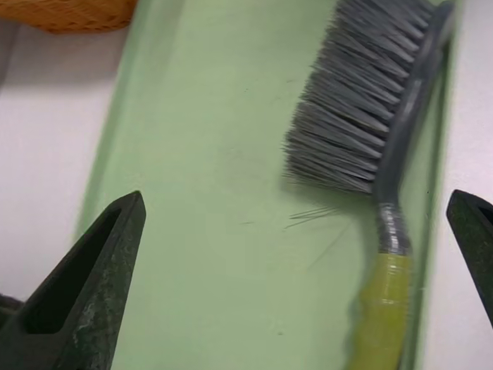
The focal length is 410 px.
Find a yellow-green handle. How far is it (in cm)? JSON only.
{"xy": [371, 369], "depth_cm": 22.8}
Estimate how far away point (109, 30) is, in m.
0.391
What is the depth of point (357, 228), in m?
0.266
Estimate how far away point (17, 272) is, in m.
0.354
